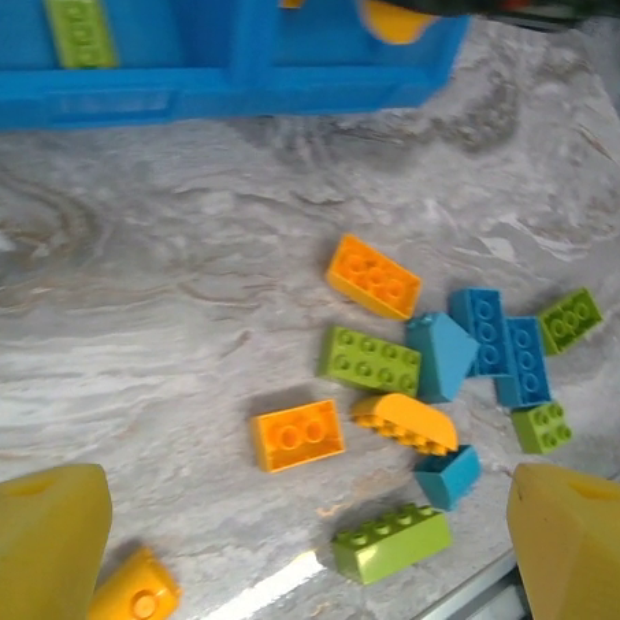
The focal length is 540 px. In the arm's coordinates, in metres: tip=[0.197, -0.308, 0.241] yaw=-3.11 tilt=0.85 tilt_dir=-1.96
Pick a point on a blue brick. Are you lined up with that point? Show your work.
Blue brick: at (448, 349)
Where the gripper would land, going straight down: (135, 474)
Error right in the picture: about 0.186 m
Error up in the picture: about 0.076 m
Picture right, in the arm's axes = (cos(yaw), sin(yaw)) = (cos(-3.11), sin(-3.11)) = (-1.000, -0.032)
Picture up, in the arm's axes = (-sin(yaw), cos(yaw)) = (0.032, -1.000)
Move = error right * picture right + error up * picture up = 0.186 * (-1.000, -0.032) + 0.076 * (0.032, -1.000) = (-0.184, -0.082) m
New position = tip + move = (0.197, -0.308) + (-0.184, -0.082) = (0.013, -0.390) m
Distance to move = sqrt((-0.184)^2 + (-0.082)^2) = 0.201 m
Lined up (within 0.02 m)? 0.201 >= 0.02, so no
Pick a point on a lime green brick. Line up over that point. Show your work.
Lime green brick: at (408, 534)
Where the gripper would land, going straight down: (135, 474)
Error right in the picture: about 0.152 m
Error up in the picture: about -0.034 m
Picture right, in the arm's axes = (cos(yaw), sin(yaw)) = (cos(-3.11), sin(-3.11)) = (-1.000, -0.032)
Picture up, in the arm's axes = (-sin(yaw), cos(yaw)) = (0.032, -1.000)
Move = error right * picture right + error up * picture up = 0.152 * (-1.000, -0.032) + (-0.034) * (0.032, -1.000) = (-0.153, 0.029) m
New position = tip + move = (0.197, -0.308) + (-0.153, 0.029) = (0.044, -0.279) m
Distance to move = sqrt((-0.153)^2 + 0.029^2) = 0.156 m
Lined up before moving (within 0.02 m)? 0.156 >= 0.02, so no
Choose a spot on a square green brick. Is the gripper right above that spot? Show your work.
Square green brick: at (542, 429)
Where the gripper would land, going straight down: (135, 474)
Error right in the picture: about 0.277 m
Error up in the picture: about 0.028 m
Picture right, in the arm's axes = (cos(yaw), sin(yaw)) = (cos(-3.11), sin(-3.11)) = (-1.000, -0.032)
Picture up, in the arm's axes = (-sin(yaw), cos(yaw)) = (0.032, -1.000)
Move = error right * picture right + error up * picture up = 0.277 * (-1.000, -0.032) + 0.028 * (0.032, -1.000) = (-0.276, -0.037) m
New position = tip + move = (0.197, -0.308) + (-0.276, -0.037) = (-0.079, -0.345) m
Distance to move = sqrt((-0.276)^2 + (-0.037)^2) = 0.278 m
Lined up (within 0.02 m)? 0.278 >= 0.02, so no
